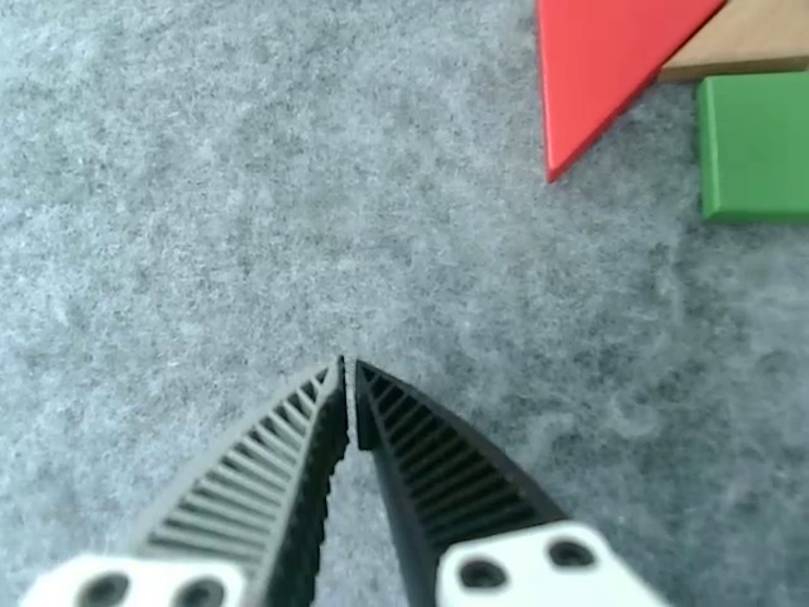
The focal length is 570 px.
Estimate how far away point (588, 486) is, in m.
0.14
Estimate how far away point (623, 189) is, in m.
0.14
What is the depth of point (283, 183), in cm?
15.6
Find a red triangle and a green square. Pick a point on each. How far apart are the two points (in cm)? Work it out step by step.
Red triangle: at (604, 49), depth ≈ 14.2 cm
Green square: at (754, 116), depth ≈ 13.1 cm
Offset in the image plane ≈ 3.6 cm
Depth offset = 14.2 - 13.1 = 1.1 cm
Distance = √(offset in the image plane² + depth offset²) = √(3.6² + 1.1²) = 3.8 cm
